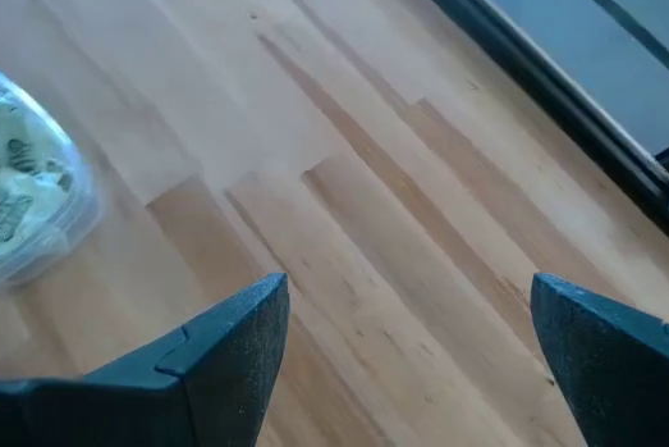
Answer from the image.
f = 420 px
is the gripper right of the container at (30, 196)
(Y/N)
Y
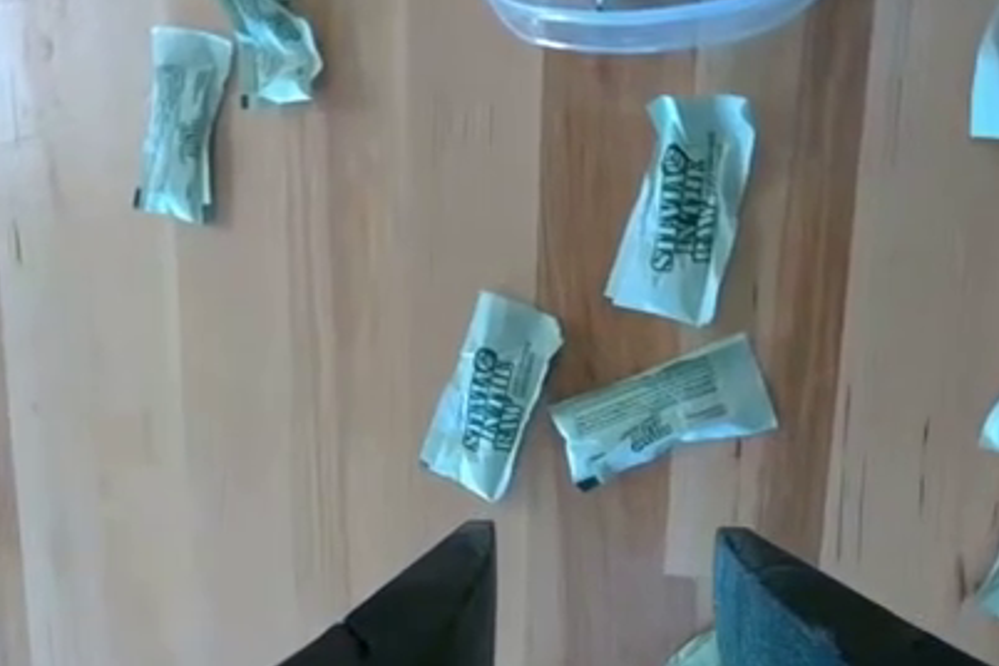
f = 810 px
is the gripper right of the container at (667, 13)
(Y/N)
N
